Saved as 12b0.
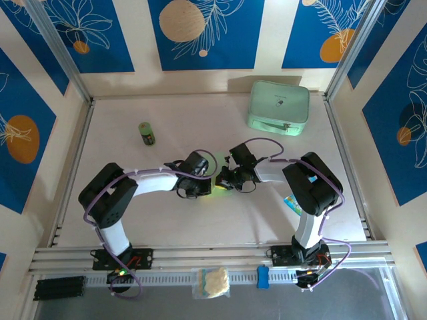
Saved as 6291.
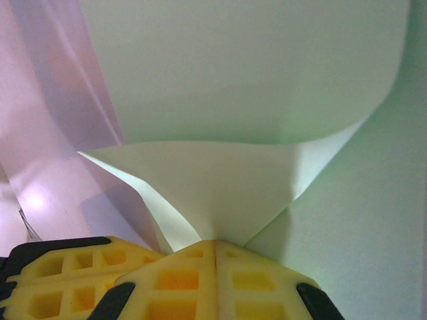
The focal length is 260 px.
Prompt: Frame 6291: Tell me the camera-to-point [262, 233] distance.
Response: 7.4 centimetres

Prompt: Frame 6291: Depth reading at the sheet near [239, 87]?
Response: 5.9 centimetres

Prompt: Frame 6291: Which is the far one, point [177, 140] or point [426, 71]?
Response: point [177, 140]

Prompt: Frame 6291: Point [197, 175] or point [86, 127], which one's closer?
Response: point [197, 175]

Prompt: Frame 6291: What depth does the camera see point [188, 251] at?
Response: 8.2 centimetres

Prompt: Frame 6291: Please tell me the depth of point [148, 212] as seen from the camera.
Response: 11.7 centimetres

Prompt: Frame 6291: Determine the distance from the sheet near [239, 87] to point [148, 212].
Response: 7.8 centimetres

